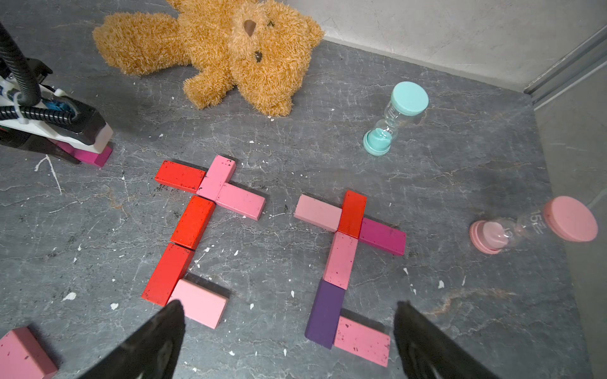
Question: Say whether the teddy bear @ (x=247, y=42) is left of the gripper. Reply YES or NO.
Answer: YES

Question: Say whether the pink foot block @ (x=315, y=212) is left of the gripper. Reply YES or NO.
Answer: NO

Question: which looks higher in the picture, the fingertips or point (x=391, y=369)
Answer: the fingertips

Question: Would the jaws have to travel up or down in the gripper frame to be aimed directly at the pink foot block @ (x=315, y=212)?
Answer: down

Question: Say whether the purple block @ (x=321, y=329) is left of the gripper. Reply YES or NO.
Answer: NO

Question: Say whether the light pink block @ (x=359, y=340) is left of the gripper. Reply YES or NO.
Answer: NO

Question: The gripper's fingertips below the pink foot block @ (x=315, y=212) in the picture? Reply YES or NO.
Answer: YES

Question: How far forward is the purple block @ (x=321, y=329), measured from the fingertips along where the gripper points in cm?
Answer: 8.5

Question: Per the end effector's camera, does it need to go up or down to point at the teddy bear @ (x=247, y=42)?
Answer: up

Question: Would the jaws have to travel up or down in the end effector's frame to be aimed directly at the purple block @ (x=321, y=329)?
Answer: down

